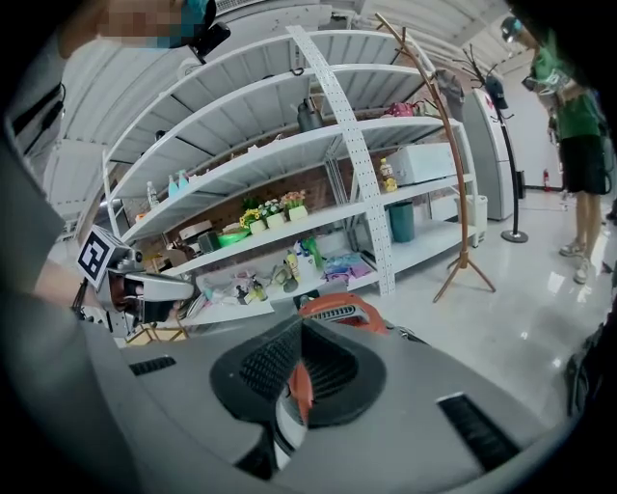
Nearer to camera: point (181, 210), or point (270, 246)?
point (181, 210)
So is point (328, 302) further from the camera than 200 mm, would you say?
yes
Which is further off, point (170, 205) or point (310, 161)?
point (310, 161)
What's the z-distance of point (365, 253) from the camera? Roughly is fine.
1245 mm
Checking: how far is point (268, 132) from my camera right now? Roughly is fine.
1086 mm
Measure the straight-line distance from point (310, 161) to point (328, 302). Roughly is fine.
1119 mm
